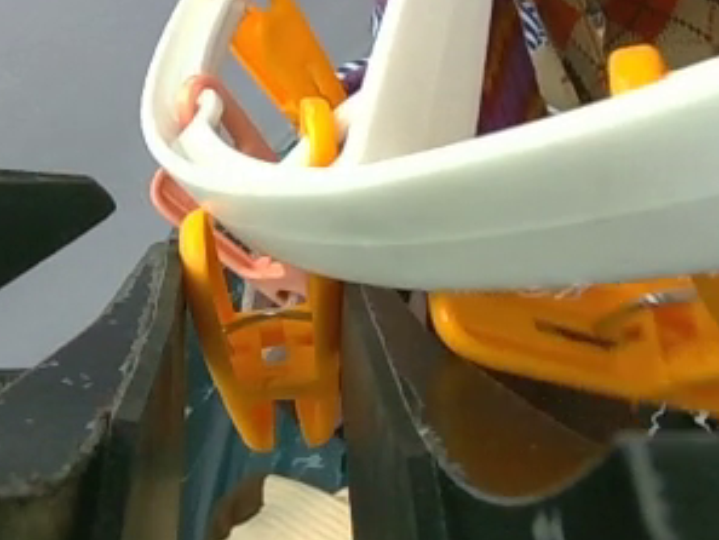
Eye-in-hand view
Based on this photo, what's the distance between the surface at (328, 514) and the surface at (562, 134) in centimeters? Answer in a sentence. The surface at (562, 134) lies at a distance from the surface at (328, 514) of about 48.7 centimetres.
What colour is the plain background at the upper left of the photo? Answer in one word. Grey
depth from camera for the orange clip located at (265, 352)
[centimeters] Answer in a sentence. The photo places the orange clip located at (265, 352) at a depth of 14.9 centimetres.
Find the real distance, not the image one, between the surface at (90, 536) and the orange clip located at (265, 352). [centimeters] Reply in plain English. Straight-line distance, the surface at (90, 536) to the orange clip located at (265, 352): 8.3 centimetres.
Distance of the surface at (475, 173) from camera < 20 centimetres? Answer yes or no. Yes
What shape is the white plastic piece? A long, curved bar with a rounded end
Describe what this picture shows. Dark gripper jaws are around an orange plastic clip beneath a curved white plastic frame, with more orange and pink plastic pieces and some patterned fabric nearby.
